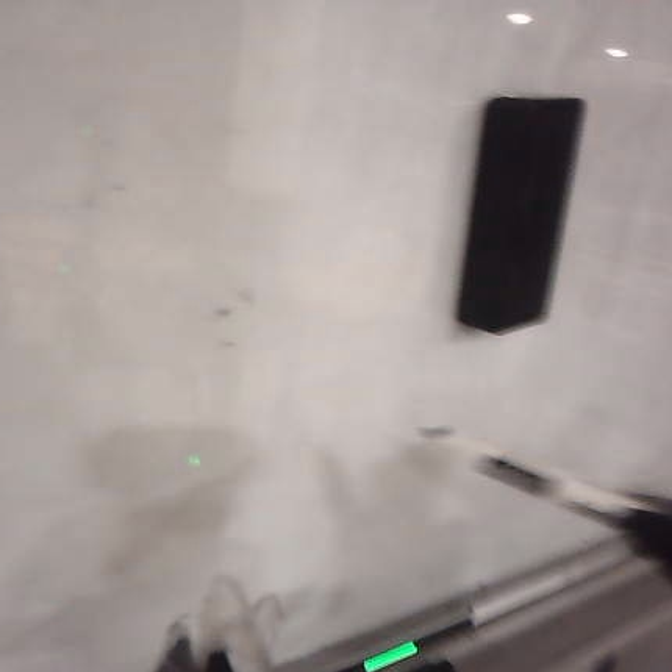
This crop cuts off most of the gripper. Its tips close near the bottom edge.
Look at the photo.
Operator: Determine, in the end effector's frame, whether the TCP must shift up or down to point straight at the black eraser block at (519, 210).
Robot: Up.
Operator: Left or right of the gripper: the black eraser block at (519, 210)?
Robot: Right.
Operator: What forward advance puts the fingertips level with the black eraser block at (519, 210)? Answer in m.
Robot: Around 0.222 meters.
